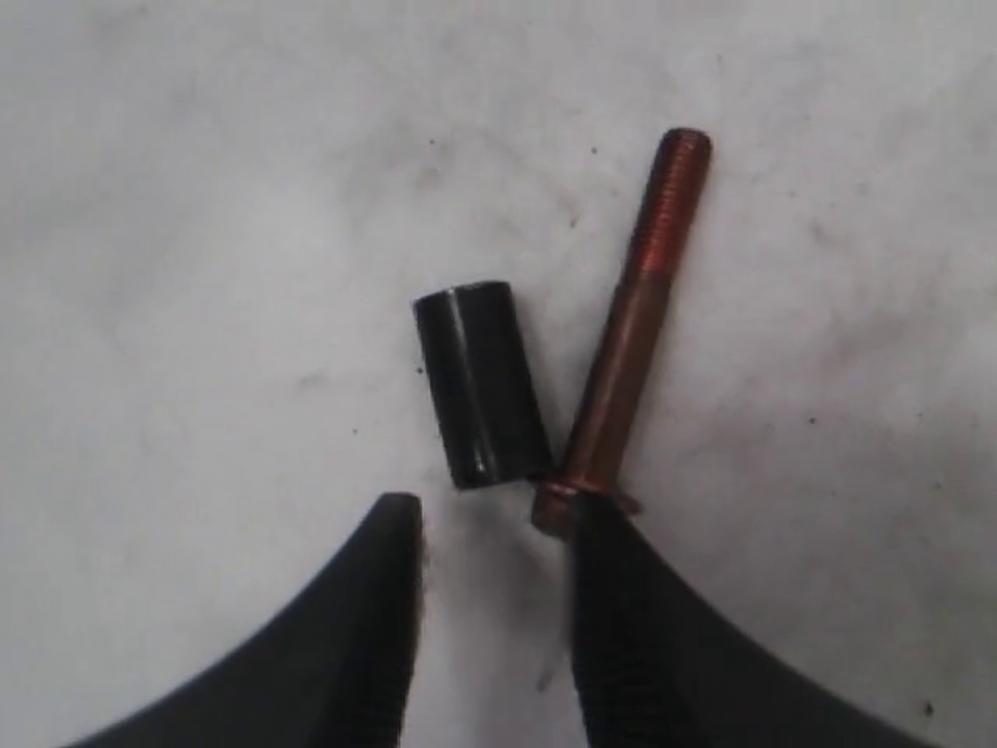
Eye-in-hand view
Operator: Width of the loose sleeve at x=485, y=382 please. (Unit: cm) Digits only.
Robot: 1.7
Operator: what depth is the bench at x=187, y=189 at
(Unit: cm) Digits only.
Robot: 15.1
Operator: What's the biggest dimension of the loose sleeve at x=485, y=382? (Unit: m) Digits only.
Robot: 0.033
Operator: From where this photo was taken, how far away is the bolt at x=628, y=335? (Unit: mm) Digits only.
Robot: 128
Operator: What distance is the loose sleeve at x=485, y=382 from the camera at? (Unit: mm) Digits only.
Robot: 126
